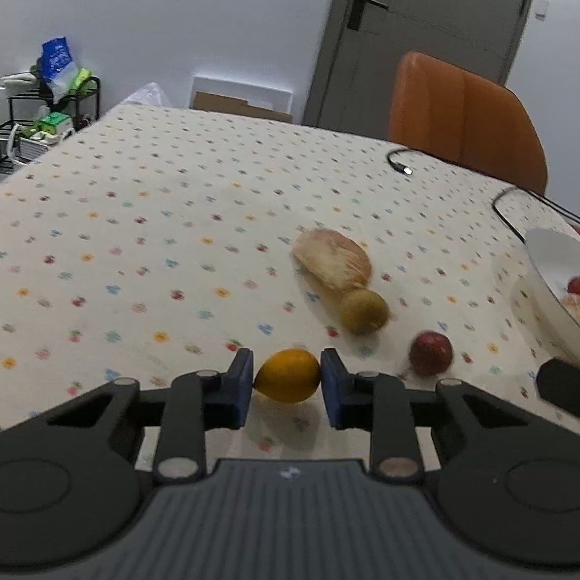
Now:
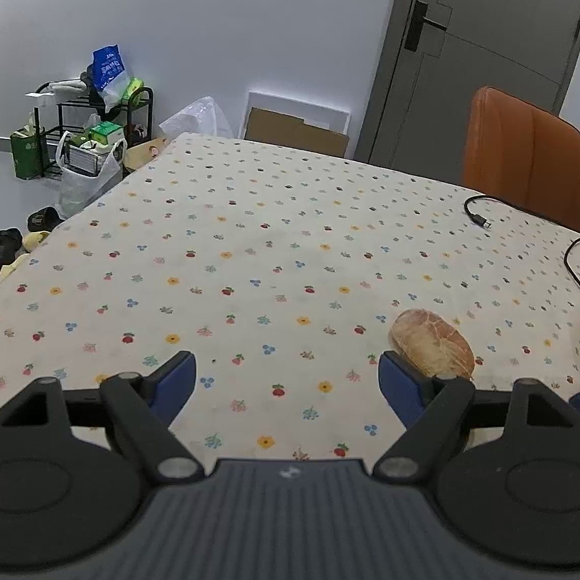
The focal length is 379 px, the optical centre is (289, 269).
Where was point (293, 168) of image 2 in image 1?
[217, 127]
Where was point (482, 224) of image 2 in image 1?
[403, 171]
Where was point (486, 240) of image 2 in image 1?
[406, 183]
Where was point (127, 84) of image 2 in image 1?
[75, 75]
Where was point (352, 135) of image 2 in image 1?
[296, 114]
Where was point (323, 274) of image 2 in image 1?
[231, 206]
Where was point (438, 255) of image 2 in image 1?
[351, 192]
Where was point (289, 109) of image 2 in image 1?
[233, 92]
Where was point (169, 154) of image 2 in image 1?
[102, 121]
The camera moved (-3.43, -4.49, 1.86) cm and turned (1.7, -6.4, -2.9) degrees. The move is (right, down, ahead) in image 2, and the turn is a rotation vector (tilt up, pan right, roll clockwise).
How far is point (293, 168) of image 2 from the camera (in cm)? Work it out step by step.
In image 1: (217, 127)
Lens distortion: too large to triangulate
Depth: about 41.7 cm
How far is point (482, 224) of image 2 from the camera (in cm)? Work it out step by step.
In image 1: (403, 171)
Lens distortion: too large to triangulate
Depth: about 39.9 cm
